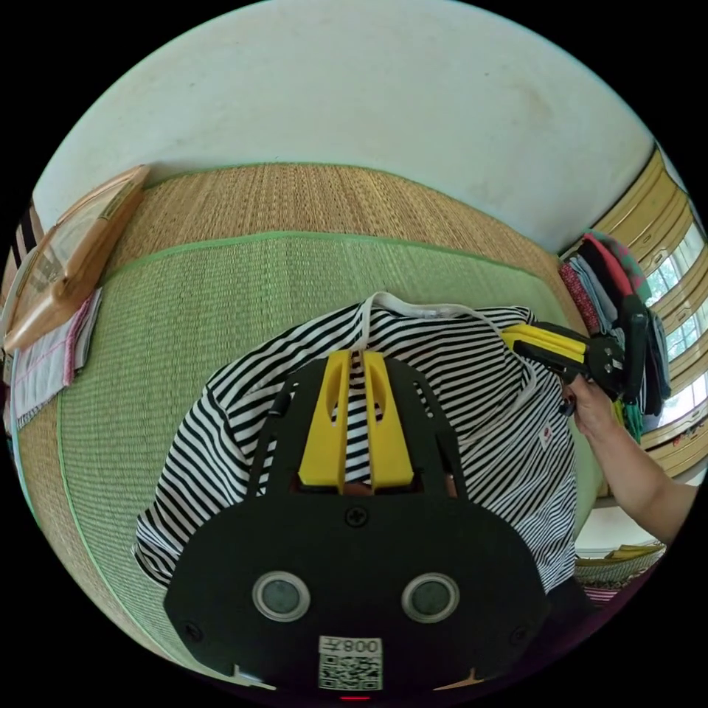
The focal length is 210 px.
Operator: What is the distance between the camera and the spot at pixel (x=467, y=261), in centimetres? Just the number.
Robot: 41.7
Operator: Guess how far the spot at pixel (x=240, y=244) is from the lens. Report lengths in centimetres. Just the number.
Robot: 25.9
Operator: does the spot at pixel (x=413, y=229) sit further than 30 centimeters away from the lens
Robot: yes
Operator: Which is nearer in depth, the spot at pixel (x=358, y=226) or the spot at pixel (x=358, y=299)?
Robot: spot at pixel (x=358, y=299)
